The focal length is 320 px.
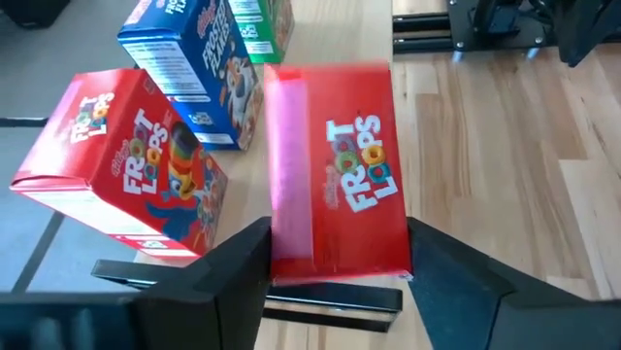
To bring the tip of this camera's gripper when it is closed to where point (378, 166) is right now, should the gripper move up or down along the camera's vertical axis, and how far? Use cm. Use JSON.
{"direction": "up", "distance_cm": 2.2}

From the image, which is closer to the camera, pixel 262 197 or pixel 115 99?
pixel 115 99

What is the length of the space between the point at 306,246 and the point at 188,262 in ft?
0.567

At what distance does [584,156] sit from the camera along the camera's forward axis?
38.1 cm

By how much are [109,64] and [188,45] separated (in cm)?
240.1

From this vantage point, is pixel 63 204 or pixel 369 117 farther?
pixel 63 204

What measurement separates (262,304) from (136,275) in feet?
0.500

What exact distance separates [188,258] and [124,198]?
0.296ft

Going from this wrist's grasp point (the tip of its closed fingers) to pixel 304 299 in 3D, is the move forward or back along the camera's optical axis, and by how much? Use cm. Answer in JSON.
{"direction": "forward", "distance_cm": 6.8}

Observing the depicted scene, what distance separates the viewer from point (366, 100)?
0.334 ft

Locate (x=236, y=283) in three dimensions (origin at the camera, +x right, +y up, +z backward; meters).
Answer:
(-0.016, -0.022, -0.066)

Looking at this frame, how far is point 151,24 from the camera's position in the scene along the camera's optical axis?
180mm

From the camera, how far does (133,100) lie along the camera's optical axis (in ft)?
0.514

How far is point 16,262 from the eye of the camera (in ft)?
4.742

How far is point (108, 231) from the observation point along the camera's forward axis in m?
0.180

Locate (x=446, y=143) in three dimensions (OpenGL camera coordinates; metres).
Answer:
(0.180, 0.046, -0.421)

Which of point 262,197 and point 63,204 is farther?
point 262,197

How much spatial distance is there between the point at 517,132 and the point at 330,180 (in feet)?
1.365

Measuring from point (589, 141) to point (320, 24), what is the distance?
362mm

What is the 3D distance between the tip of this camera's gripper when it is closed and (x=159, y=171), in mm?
118

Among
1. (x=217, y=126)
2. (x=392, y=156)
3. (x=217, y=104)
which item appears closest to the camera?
(x=392, y=156)

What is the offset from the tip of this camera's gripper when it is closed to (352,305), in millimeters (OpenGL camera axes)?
(12, -52, -64)

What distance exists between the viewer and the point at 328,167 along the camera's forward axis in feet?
0.320

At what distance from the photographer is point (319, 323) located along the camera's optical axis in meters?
0.338

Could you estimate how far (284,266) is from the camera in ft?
0.305

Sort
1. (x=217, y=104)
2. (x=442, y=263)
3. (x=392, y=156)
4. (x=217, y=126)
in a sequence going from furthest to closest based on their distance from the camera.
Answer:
(x=217, y=126), (x=217, y=104), (x=392, y=156), (x=442, y=263)

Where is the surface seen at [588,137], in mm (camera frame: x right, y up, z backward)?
(347, 50, -391)
